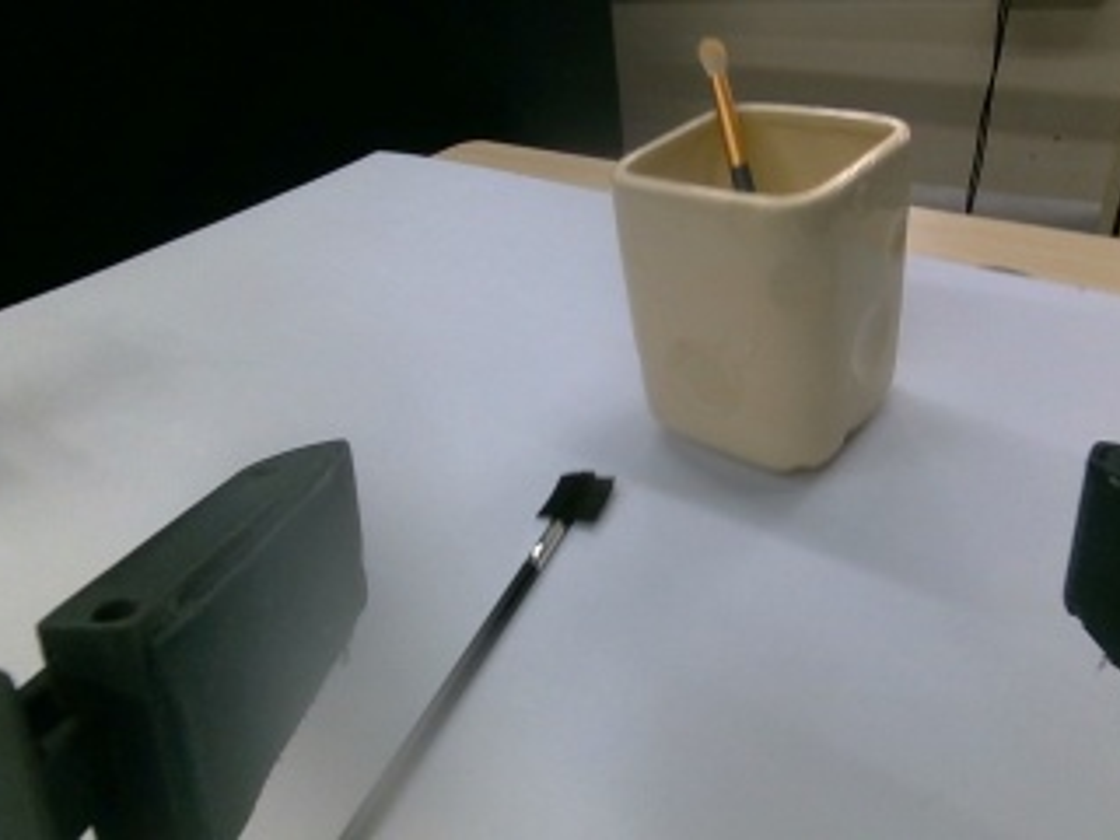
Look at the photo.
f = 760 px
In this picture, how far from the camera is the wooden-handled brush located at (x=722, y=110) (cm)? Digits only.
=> 28.3
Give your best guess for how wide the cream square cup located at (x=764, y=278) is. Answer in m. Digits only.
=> 0.097
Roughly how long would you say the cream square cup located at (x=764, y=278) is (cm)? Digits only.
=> 13.7
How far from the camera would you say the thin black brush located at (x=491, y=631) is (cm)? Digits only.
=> 24.7
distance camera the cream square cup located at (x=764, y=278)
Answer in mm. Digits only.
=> 231
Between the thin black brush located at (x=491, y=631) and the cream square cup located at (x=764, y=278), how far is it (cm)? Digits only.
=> 14.2
